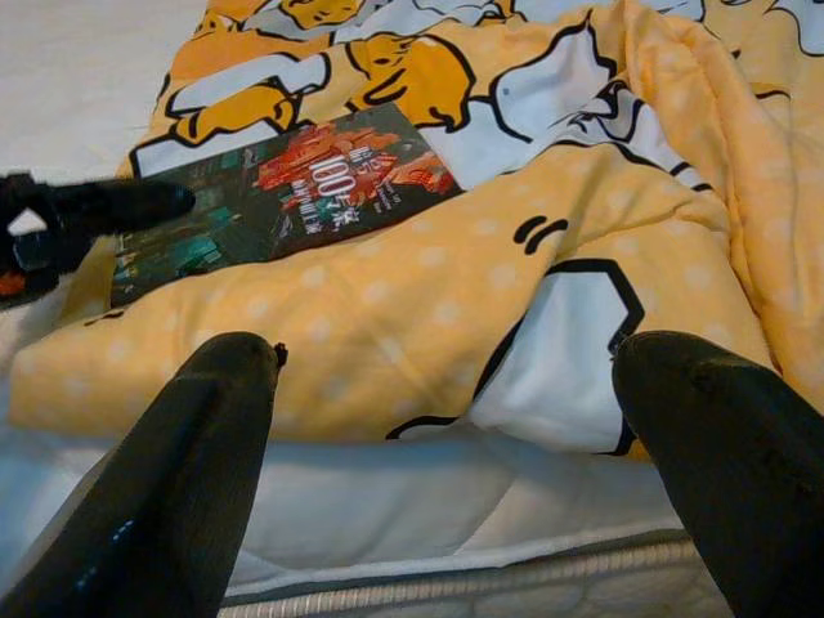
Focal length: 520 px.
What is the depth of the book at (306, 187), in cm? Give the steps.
Real size ≈ 19.3 cm
Edges: (118, 243), (432, 151)
Size in the image = √((432 − 118)² + (243 − 151)²) = 327 px
Depth = focal length × real size ÷ size in the image = 520 × 19.3 ÷ 327 = 30.7 cm
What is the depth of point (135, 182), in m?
0.273
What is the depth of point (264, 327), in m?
0.213
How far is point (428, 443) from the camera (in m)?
0.243
